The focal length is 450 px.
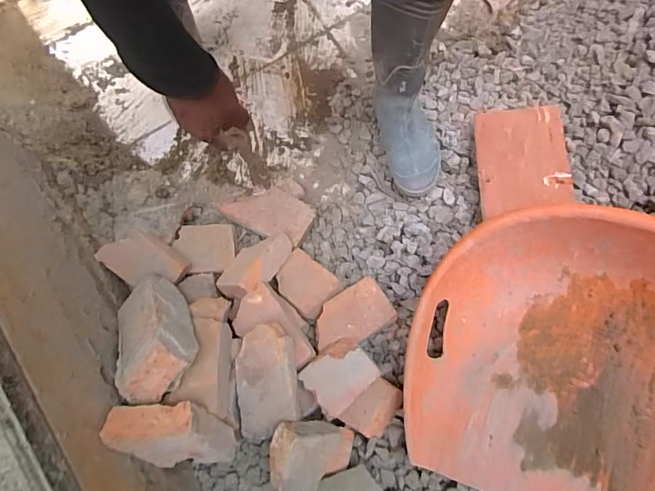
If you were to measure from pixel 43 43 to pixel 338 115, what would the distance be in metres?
0.64

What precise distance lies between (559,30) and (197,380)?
0.93 meters

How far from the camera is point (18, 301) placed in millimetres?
539

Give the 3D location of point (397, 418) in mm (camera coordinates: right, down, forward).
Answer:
(107, 265, 681)

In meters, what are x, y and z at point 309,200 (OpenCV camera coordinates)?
(-0.036, -0.089, 0.889)

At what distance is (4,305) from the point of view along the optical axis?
0.51m

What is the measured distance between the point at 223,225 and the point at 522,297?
53.4 cm

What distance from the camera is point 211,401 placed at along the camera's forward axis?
1.970 ft

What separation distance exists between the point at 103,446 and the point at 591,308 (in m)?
0.66

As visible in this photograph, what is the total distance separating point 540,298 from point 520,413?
17.0cm

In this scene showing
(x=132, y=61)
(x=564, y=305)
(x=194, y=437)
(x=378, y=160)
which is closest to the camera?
(x=132, y=61)

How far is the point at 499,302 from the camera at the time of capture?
0.66 metres

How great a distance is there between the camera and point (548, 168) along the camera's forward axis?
2.439ft

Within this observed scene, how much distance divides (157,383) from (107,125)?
1.962 ft

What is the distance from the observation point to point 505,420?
59.9 centimetres

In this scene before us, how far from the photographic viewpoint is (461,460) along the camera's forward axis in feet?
1.93

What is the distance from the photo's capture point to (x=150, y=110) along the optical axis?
94.5cm

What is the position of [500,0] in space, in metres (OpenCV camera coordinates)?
(0.366, -0.518, 0.940)

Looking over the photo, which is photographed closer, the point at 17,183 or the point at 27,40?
the point at 17,183

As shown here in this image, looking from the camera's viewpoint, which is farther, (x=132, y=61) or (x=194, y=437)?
(x=194, y=437)

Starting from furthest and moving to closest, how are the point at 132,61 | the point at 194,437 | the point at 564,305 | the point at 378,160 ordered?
the point at 378,160 → the point at 564,305 → the point at 194,437 → the point at 132,61

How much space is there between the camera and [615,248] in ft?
1.96

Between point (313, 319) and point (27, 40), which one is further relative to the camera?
point (27, 40)
